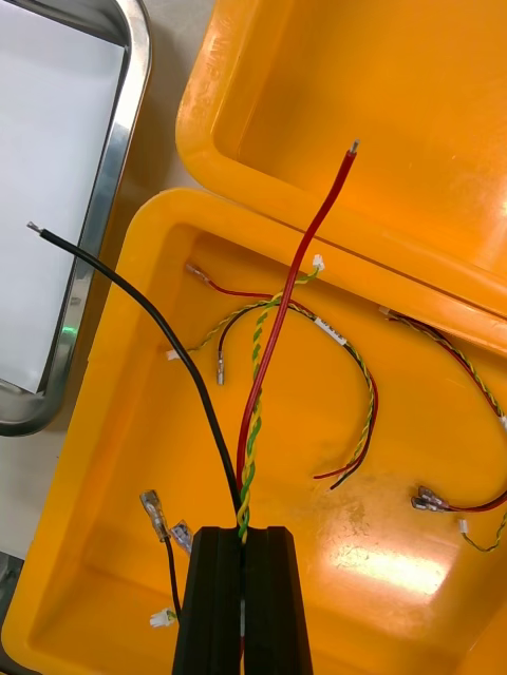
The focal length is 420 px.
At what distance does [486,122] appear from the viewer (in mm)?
220

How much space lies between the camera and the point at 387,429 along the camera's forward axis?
0.888 feet

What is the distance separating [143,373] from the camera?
0.27 metres

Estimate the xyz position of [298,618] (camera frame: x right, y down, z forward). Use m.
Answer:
(0.011, 0.055, 0.081)

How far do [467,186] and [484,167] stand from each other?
0.041 ft

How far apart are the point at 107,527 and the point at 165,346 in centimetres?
15.0

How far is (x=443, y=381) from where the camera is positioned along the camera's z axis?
0.26 m

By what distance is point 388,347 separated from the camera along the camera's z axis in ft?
0.84

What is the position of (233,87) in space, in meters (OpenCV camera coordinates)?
(-0.004, -0.101, 0.167)

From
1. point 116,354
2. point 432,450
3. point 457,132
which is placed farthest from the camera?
point 432,450

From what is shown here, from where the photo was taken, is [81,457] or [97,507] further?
[97,507]

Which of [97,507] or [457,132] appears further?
[97,507]

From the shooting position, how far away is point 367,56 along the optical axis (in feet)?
0.71

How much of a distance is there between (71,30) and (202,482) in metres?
0.28

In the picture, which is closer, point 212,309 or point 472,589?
point 212,309

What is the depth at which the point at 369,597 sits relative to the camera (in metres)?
0.31

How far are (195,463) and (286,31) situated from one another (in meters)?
0.26

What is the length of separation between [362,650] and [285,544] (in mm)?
307

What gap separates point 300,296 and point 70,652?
26.9cm

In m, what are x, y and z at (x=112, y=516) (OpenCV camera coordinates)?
(-0.096, 0.131, 0.302)

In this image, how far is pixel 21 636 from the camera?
25.3 cm

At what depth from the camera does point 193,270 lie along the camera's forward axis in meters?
0.24

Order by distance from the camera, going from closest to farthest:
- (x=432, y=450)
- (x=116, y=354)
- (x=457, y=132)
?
(x=116, y=354) < (x=457, y=132) < (x=432, y=450)
